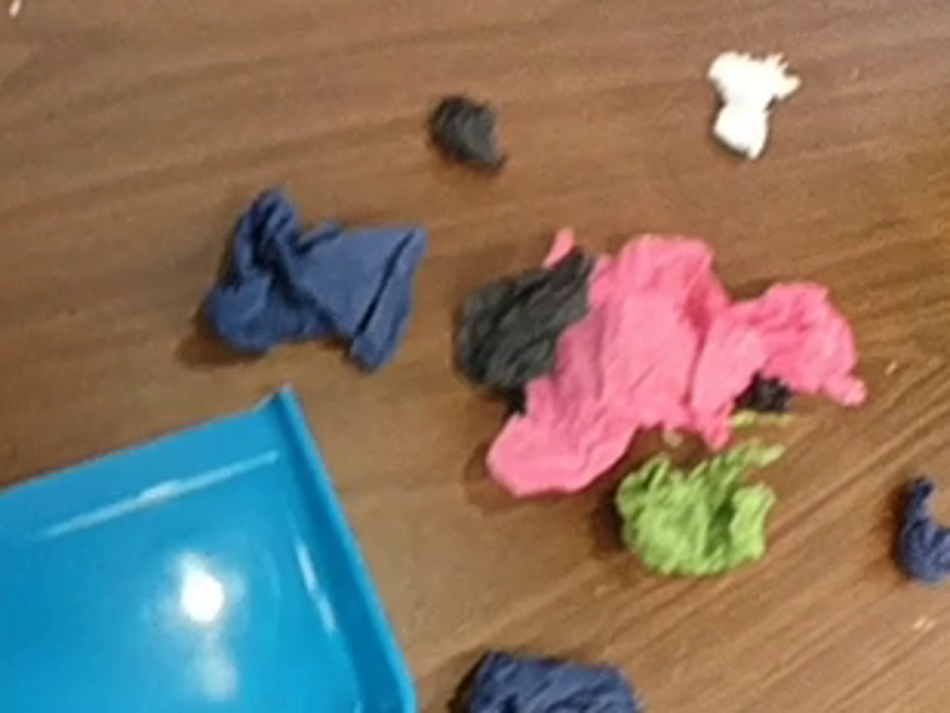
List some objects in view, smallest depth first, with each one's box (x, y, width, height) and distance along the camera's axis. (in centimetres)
navy blue cloth: [206, 187, 221, 182], 28.7 cm
pink cloth: [489, 237, 375, 258], 29.2 cm
green cloth: [615, 443, 169, 132], 29.8 cm
dark gray cloth: [455, 252, 138, 141], 30.3 cm
dark gray cloth: [427, 95, 77, 77], 32.6 cm
dark gray cloth: [735, 375, 58, 40], 32.8 cm
white cloth scrap: [707, 52, 92, 108], 38.5 cm

